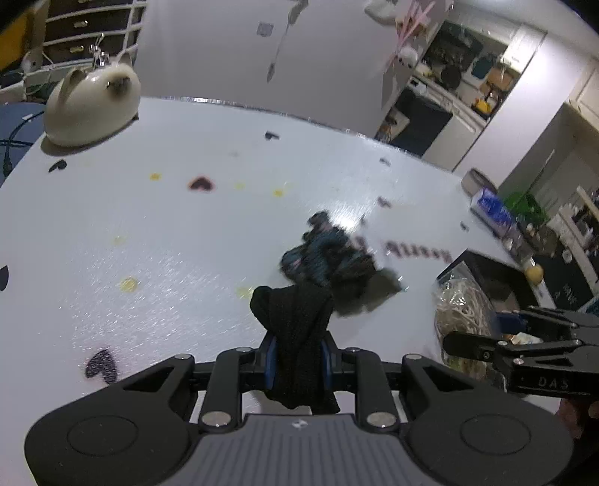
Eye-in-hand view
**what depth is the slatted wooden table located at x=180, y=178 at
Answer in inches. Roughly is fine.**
I don't see a slatted wooden table.

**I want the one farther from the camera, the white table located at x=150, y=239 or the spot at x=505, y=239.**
The spot at x=505, y=239, by depth.

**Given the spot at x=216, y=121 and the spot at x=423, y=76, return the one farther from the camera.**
I think the spot at x=423, y=76.

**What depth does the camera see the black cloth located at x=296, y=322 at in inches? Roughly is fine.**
Roughly 5 in.

